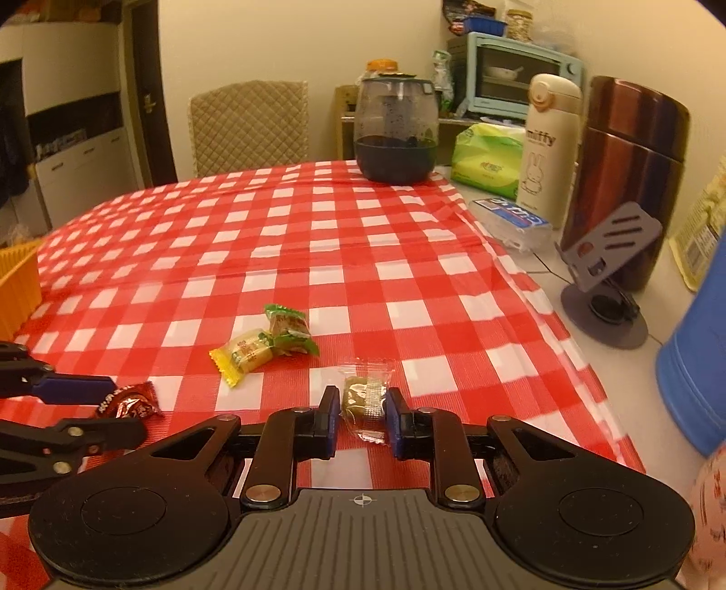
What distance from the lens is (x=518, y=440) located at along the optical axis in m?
0.074

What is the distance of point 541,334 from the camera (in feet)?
0.693

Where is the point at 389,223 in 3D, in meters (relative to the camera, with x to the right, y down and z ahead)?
(0.029, -0.094, 0.351)

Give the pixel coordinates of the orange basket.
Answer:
(17,282)

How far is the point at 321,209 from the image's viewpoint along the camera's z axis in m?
0.392

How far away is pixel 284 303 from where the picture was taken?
0.246 metres

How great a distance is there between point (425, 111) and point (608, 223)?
306 mm

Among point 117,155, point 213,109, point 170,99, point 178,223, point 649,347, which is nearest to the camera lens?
point 649,347

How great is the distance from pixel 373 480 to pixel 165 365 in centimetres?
15.3

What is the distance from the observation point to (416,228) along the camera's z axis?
0.336 meters

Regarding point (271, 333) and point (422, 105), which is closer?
point (271, 333)

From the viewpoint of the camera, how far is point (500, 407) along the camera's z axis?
170 millimetres

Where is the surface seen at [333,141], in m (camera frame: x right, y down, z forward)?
(-0.117, -0.692, 1.245)

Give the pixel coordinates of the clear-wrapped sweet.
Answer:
[365, 401]

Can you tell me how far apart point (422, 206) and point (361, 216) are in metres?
0.080

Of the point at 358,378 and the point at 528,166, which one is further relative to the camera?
the point at 528,166

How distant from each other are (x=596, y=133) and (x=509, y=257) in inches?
6.11

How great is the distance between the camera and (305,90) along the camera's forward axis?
37.49 inches

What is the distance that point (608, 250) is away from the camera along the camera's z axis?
0.199 meters
